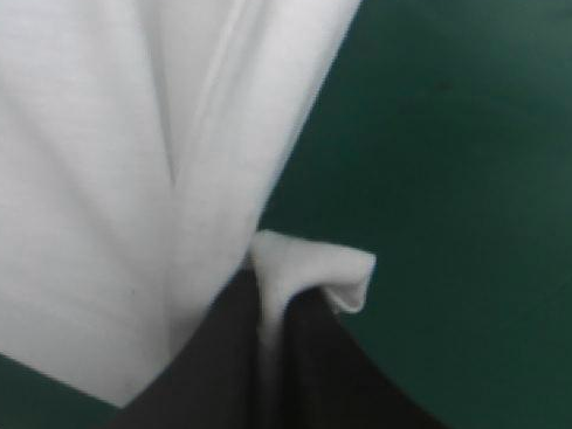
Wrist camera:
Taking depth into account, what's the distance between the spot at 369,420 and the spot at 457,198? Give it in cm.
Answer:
about 7.1 centimetres
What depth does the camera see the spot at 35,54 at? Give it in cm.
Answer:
about 12.6 centimetres
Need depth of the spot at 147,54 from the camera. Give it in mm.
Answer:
about 120 millimetres
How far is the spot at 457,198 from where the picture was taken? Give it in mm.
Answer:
about 131 millimetres
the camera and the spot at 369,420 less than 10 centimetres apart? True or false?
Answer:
true
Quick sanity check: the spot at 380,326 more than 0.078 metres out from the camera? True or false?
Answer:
true
